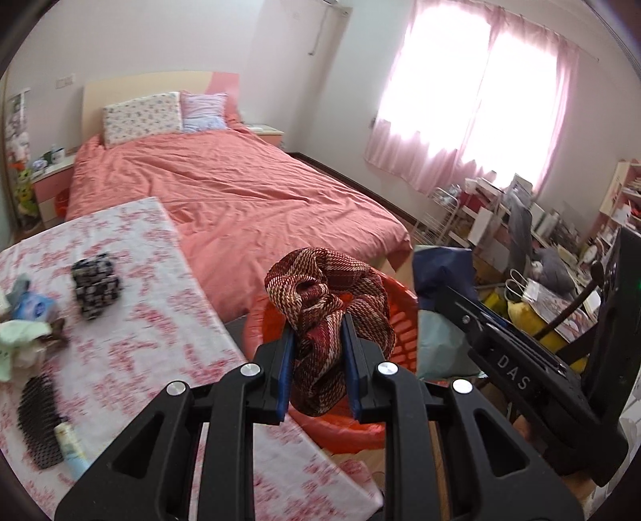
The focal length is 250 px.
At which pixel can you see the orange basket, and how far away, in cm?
[405, 321], 39.7 cm

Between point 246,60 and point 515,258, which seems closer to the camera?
point 515,258

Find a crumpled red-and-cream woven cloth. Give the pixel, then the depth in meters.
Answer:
(327,297), 0.120 meters

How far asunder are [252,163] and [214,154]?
0.287 m

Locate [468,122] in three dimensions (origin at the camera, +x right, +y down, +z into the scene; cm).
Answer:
(131.2, -122.6, 163.4)

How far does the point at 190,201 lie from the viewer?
89.2 cm

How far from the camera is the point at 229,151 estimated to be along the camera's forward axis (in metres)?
1.458

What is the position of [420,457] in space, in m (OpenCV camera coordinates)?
(0.023, 0.044, 0.039)

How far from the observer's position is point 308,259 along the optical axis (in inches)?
5.33

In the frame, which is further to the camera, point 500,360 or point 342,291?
point 342,291

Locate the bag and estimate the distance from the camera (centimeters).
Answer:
(441, 269), 16.9 centimeters

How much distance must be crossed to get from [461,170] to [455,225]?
1.758ft

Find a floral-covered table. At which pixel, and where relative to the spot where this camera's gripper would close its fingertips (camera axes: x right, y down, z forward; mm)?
(140, 321), offset (-200, 32, 87)

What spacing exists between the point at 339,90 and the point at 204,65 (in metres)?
1.599

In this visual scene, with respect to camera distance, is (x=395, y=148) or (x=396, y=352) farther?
(x=395, y=148)

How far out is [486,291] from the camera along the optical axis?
1.564 meters

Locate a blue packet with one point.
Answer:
(34, 307)

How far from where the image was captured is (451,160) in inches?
74.81

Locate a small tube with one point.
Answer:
[72,447]

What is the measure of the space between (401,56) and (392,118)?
75.9 centimetres

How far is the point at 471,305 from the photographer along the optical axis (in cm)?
13.7

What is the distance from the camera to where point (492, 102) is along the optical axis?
56.51 inches

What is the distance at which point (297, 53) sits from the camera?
6.863 ft
